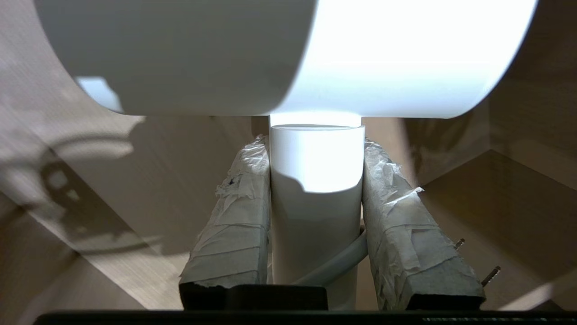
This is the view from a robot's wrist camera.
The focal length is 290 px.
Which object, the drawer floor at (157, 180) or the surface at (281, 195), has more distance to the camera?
the drawer floor at (157, 180)
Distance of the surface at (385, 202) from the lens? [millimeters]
96 mm
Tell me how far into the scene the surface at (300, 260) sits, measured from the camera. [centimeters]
11.3 cm
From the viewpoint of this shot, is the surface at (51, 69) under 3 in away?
no
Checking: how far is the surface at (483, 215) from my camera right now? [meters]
0.240 m
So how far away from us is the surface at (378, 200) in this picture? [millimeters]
98 mm
